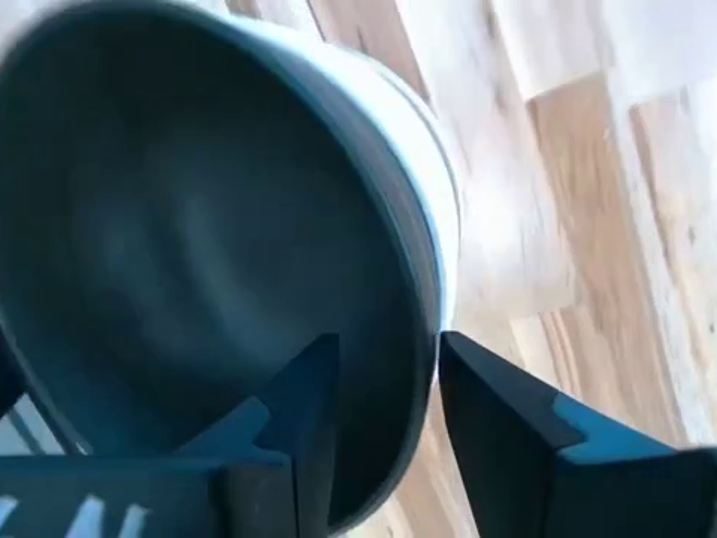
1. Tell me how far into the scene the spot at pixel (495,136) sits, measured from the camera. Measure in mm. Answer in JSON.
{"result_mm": 248}
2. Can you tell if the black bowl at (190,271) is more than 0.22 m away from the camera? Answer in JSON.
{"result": false}
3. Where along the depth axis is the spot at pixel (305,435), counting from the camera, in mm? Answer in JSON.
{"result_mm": 64}
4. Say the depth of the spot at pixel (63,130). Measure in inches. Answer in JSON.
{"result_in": 5.0}
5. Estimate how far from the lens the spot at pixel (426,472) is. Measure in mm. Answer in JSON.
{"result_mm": 345}
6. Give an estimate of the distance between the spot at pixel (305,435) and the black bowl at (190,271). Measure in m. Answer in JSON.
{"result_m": 0.111}
